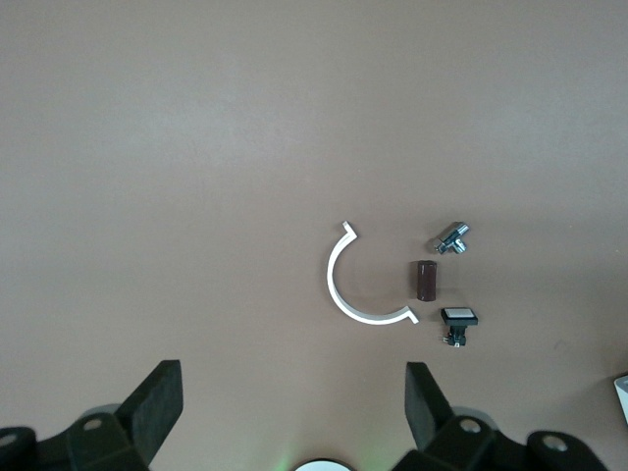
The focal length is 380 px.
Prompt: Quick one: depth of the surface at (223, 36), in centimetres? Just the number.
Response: 56.6

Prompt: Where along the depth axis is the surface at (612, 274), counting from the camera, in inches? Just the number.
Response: 23.8

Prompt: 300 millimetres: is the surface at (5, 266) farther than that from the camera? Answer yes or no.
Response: yes

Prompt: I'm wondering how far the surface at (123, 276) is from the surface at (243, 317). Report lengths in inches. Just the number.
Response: 8.6

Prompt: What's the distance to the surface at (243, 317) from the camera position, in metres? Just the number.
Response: 0.649

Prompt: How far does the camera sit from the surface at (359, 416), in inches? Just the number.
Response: 26.5

